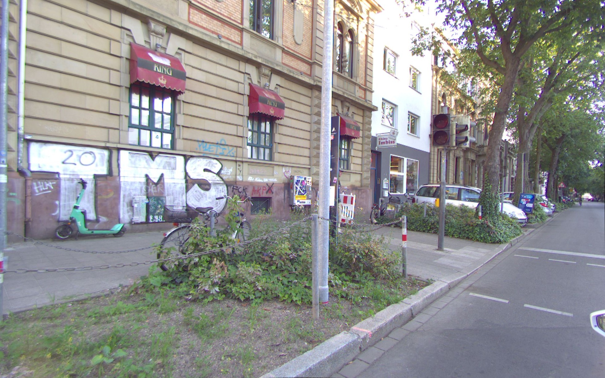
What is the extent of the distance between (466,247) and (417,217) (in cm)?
261

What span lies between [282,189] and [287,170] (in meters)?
0.72

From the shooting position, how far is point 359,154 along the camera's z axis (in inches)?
593

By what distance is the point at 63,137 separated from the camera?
6.36 meters

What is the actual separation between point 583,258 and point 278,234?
283 inches

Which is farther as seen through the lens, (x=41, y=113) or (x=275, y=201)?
(x=275, y=201)

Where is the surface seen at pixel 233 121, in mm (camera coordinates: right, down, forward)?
(-2196, -2063, 9536)

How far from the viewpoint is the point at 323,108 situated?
369cm

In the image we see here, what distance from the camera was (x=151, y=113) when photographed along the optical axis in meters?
7.78

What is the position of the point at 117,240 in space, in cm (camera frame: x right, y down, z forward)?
(-383, 97, 634)

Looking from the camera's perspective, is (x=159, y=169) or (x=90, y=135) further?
(x=159, y=169)

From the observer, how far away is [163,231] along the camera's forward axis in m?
4.16

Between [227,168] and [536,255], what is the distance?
8397 millimetres

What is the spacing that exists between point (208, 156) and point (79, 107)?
10.3ft

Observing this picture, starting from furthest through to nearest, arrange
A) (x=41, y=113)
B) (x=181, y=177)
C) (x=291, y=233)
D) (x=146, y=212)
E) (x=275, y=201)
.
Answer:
(x=275, y=201)
(x=181, y=177)
(x=146, y=212)
(x=41, y=113)
(x=291, y=233)

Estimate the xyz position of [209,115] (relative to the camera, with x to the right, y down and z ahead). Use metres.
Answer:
(-2.74, -2.09, 8.91)

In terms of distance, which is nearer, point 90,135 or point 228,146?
point 90,135

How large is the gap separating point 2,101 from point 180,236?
14.8 ft

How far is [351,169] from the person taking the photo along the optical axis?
14.3 m

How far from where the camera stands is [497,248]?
8.18 metres

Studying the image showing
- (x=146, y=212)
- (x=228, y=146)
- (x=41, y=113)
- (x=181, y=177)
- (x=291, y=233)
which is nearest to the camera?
(x=291, y=233)

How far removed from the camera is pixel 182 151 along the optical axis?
27.0 feet

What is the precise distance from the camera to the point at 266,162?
1055 centimetres
